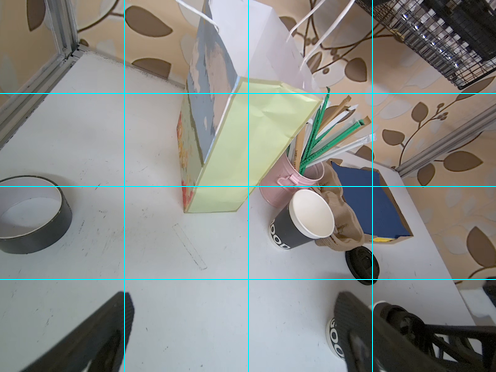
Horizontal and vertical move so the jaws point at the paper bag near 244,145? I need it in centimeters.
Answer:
Right 1.5cm, up 1.3cm
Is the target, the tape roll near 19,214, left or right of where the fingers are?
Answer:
Left
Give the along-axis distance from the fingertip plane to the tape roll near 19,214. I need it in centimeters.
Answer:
~18.8cm
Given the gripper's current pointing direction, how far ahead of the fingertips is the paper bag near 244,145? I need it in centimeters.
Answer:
~19.7cm
